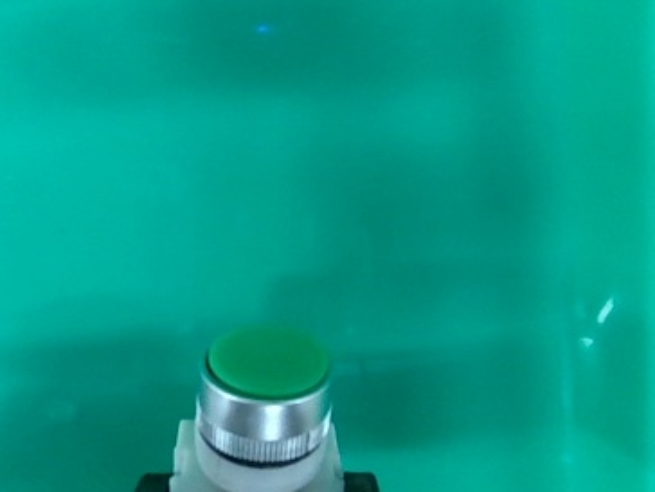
Please compute the straight-line distance between the spot at pixel (364, 179) and the spot at pixel (364, 397). (in millimetres) No need to be exact.
65 millimetres
Please compute the straight-line distance between the spot at pixel (441, 76) and the spot at pixel (288, 199). (in millimetres) No need to be exact.
47 millimetres
Please compute the straight-line distance between the spot at pixel (432, 204) and the spot at pixel (139, 35). (in millimetres) No need to be exact.
82 millimetres
Which one's nearer, the spot at pixel (324, 118) or the spot at pixel (364, 397)?
The spot at pixel (324, 118)
camera to the spot at pixel (441, 76) distance pls
(in millimetres) No need to be exact.
165 millimetres
Tell me how far into the scene the spot at pixel (139, 35) sits, measured from the camera. (in millimetres) No need to be exact.
157 millimetres
